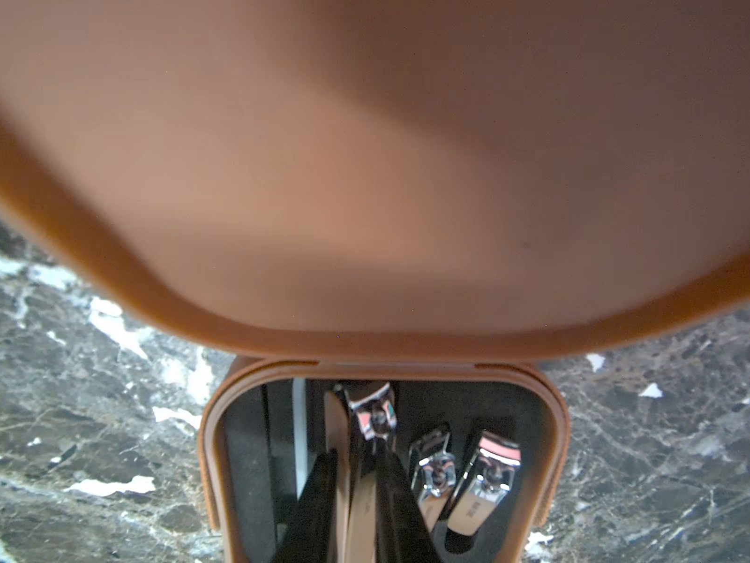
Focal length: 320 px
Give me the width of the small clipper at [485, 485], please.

The small clipper at [485, 485] has a width of 1.5 centimeters.

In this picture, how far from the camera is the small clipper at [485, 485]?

The camera's distance to the small clipper at [485, 485] comes out to 9.6 centimeters.

